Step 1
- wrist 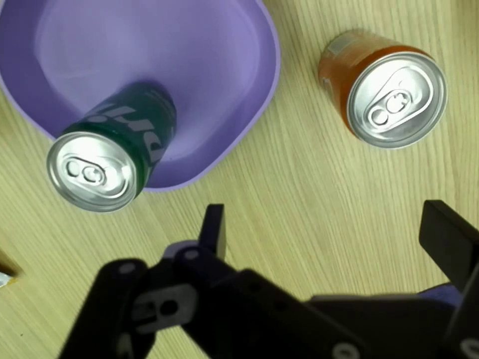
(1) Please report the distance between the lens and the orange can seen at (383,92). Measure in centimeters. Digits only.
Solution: 19.4
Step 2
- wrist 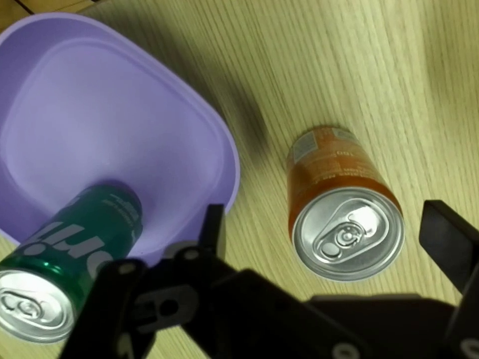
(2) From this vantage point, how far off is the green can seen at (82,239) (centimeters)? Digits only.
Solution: 22.6
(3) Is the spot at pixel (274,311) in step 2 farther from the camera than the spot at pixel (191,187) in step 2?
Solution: No
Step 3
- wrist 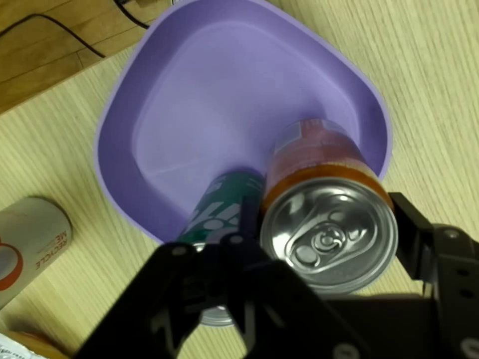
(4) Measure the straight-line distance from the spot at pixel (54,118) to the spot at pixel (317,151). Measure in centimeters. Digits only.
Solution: 22.2
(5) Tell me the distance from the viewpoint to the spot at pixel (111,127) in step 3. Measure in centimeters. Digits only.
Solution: 27.2
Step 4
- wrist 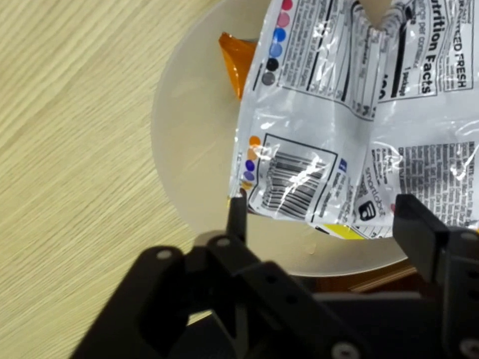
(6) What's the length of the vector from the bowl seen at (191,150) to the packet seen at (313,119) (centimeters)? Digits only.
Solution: 10.3
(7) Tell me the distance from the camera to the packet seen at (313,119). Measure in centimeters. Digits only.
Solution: 16.9
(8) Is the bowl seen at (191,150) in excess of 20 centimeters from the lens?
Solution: Yes
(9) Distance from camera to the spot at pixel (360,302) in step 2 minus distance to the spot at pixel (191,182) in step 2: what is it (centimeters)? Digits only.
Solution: -19.1
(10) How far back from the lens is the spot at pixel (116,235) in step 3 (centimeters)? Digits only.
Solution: 31.7
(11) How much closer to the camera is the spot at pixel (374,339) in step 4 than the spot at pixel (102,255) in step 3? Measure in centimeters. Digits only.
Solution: 24.1
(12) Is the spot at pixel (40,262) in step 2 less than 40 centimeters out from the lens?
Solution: Yes
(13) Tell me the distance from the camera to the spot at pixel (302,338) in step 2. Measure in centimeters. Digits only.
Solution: 7.4
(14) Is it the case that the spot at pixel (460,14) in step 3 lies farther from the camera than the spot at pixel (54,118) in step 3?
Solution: No
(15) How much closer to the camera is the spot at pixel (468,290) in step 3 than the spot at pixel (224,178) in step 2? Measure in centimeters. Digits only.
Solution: 18.4
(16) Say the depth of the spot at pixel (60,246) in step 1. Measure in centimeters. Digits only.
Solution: 37.7
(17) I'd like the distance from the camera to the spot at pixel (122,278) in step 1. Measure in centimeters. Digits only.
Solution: 10.5
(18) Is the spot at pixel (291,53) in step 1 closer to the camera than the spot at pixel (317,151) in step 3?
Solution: No
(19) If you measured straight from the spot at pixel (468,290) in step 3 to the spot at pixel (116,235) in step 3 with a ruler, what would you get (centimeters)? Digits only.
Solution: 28.0
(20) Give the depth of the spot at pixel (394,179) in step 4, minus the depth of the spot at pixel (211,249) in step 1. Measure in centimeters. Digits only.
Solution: 5.3
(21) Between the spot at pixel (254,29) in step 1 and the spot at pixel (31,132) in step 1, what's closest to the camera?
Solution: spot at pixel (254,29) in step 1
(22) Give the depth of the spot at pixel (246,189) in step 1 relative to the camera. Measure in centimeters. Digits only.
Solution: 33.7
